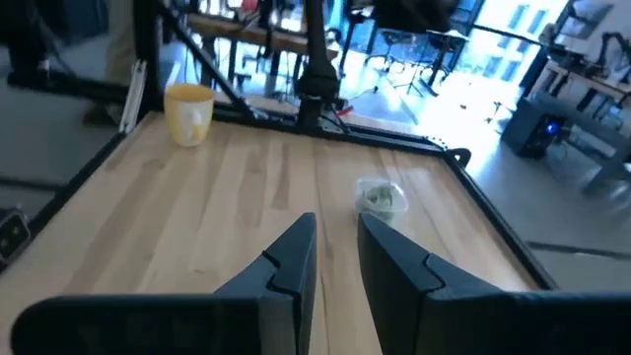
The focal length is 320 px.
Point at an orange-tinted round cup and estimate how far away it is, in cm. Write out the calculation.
Pixel: (189, 111)
Endpoints: (189, 83), (189, 146)
Apparent span = 146 - 83 = 63 px
Actual span ≈ 11.9 cm
Depth = focal length * actual span / apparent span = 320 * 11.9 / 63 = 60.4 cm
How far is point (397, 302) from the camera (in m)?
0.075
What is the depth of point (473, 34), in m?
4.107
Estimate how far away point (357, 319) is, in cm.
39.8
